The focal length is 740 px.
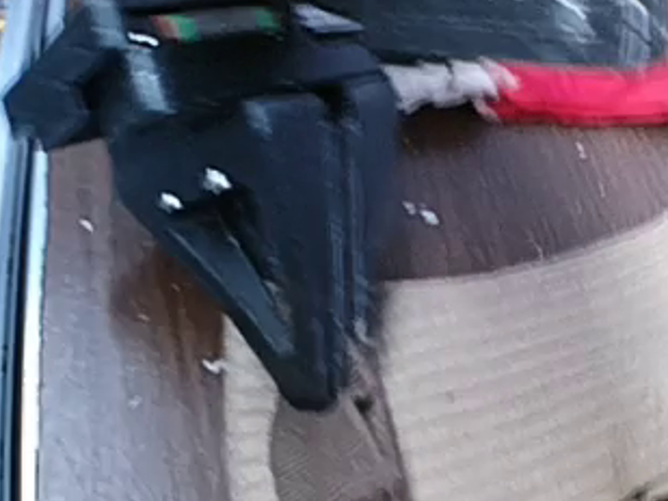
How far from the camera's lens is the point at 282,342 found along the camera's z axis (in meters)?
0.184

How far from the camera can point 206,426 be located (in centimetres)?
19.3

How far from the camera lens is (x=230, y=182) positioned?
164 mm

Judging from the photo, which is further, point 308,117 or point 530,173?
point 530,173

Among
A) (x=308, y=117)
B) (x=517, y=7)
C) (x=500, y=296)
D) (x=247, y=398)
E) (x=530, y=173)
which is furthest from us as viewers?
(x=530, y=173)

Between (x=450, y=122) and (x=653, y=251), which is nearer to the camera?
(x=653, y=251)

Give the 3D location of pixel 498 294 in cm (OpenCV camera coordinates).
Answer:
(5.1, 1.3, 22.5)

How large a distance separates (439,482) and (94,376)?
100 millimetres

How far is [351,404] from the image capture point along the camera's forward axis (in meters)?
0.183

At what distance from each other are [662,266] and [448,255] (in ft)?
0.259

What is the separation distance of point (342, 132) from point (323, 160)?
1.0 centimetres

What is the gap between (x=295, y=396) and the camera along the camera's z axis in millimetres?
186

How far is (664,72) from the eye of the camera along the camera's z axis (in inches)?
11.19

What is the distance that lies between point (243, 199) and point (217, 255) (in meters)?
0.018

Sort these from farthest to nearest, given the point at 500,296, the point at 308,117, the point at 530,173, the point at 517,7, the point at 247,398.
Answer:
the point at 530,173 → the point at 500,296 → the point at 247,398 → the point at 308,117 → the point at 517,7

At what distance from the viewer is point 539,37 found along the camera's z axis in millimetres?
108

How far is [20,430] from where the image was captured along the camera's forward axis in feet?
0.608

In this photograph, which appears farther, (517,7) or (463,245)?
(463,245)

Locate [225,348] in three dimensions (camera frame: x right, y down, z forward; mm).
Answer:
(-31, 28, 206)

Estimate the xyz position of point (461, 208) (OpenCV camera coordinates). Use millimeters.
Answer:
(43, -14, 244)

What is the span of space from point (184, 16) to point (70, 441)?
11.7cm

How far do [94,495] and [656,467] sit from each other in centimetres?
15.7

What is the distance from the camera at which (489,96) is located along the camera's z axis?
0.263 metres
